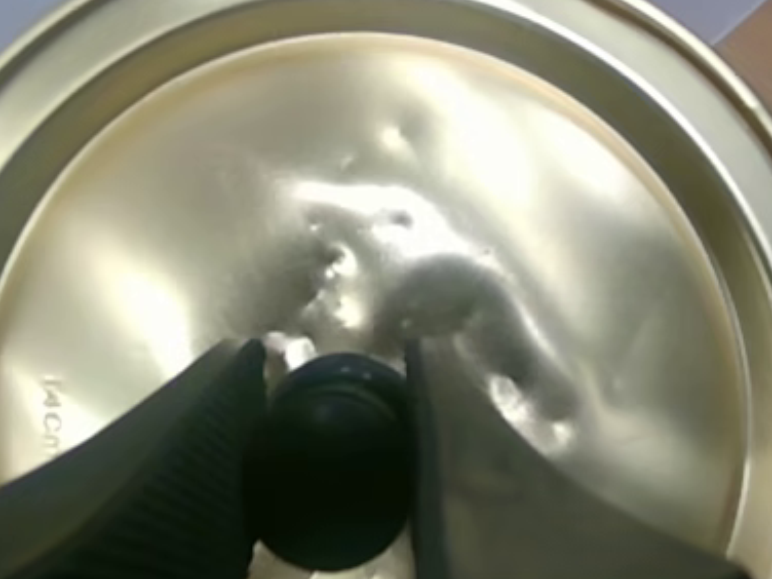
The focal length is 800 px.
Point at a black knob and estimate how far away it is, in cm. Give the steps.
Position in the image: (327, 473)
Opposite edges: (328, 356), (328, 569)
Span in pixels = 569 − 356 = 213 px
True span ≈ 3.0 cm
Distance = focal length × true span ÷ span in pixels = 800 × 3.0 ÷ 213 = 11.3 cm
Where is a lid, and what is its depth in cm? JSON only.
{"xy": [350, 132], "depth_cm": 14.6}
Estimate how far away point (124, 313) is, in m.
0.144
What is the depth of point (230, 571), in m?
0.105
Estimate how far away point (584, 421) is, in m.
0.139
